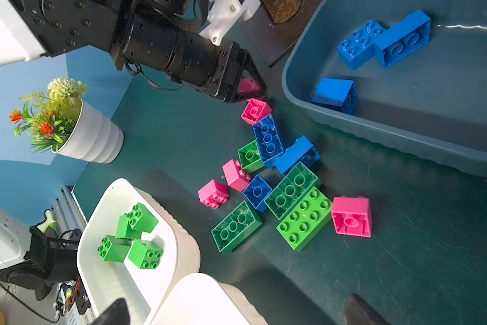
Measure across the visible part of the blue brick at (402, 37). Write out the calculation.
Real size ~ 3.7 cm
Edges: (394, 25), (412, 52)
Apparent size = sqrt((412 - 394)**2 + (52 - 25)**2) = 32 px
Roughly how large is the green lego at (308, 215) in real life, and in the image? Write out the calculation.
Real size ~ 6.1 cm
Edges: (286, 240), (326, 197)
Apparent size = sqrt((326 - 286)**2 + (240 - 197)**2) = 59 px
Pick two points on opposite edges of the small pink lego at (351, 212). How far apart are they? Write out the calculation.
Real size ~ 3.9 cm
Edges: (351, 197), (351, 235)
Apparent size = 235 - 197 = 38 px
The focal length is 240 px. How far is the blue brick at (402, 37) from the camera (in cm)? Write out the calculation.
Depth = focal length * real size / apparent size = 240 * 3.7 / 32 = 27.8 cm
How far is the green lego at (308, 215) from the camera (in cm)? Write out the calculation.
Depth = focal length * real size / apparent size = 240 * 6.1 / 59 = 24.8 cm
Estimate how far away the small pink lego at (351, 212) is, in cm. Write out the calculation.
Depth = focal length * real size / apparent size = 240 * 3.9 / 38 = 24.6 cm
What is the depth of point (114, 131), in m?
0.591
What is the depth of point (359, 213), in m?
0.221
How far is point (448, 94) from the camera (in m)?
0.239
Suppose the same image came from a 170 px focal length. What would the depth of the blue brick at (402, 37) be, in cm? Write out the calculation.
Depth = focal length * real size / apparent size = 170 * 3.7 / 32 = 19.7 cm
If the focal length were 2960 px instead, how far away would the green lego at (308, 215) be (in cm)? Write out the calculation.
Depth = focal length * real size / apparent size = 2960 * 6.1 / 59 = 306.0 cm
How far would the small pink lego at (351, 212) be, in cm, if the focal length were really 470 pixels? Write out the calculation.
Depth = focal length * real size / apparent size = 470 * 3.9 / 38 = 48.2 cm
